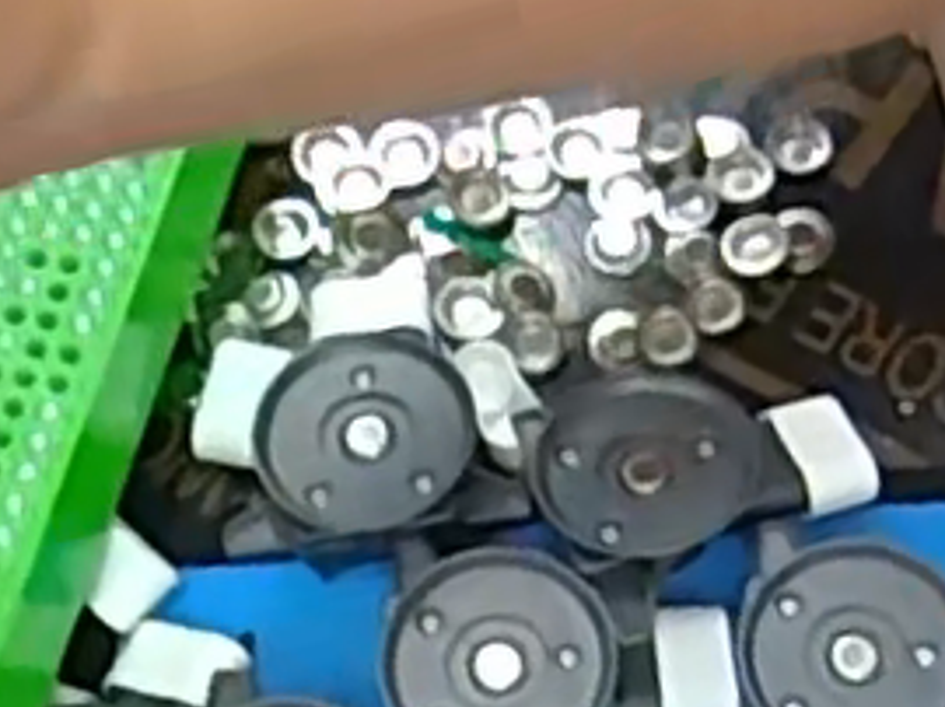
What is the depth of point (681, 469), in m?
0.39
